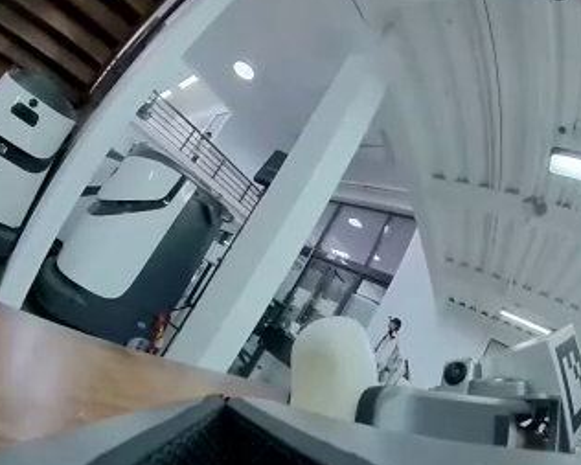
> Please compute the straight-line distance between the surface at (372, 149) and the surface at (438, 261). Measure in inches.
129.6 in
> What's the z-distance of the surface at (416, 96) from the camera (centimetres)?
214.3 cm
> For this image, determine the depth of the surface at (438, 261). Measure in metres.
4.070 m
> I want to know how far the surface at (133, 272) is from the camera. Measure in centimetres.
121.2 cm
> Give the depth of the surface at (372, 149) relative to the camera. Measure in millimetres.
6426 mm
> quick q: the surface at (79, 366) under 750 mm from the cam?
Yes
